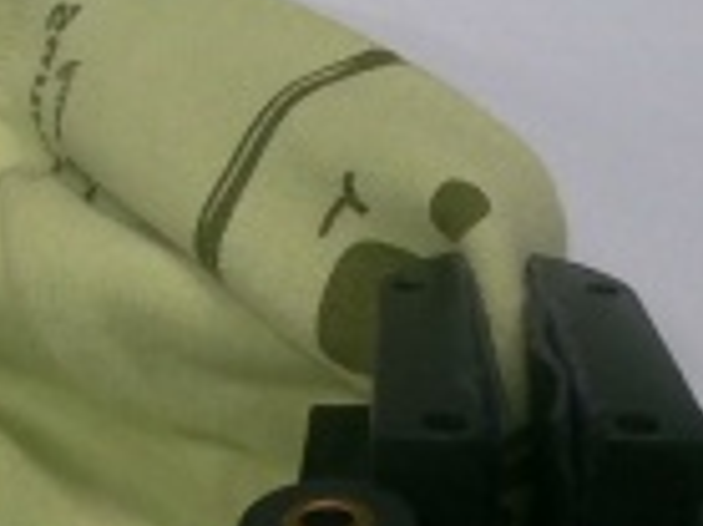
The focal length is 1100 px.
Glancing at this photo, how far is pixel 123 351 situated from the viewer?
125mm

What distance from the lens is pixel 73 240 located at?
134 mm

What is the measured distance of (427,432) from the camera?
7.6 cm

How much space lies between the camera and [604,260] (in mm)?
158

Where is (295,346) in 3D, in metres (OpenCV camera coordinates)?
(-0.006, 0.009, 0.116)

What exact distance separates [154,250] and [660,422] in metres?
0.070

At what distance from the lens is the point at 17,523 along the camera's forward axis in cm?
11.9

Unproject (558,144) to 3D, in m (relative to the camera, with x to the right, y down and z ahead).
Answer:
(0.033, -0.019, 0.177)

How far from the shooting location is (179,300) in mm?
122

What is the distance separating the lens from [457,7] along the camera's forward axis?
0.204 meters

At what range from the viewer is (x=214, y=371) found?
0.121 m

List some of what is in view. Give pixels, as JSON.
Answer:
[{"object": "sleeve", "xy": [351, 220]}]
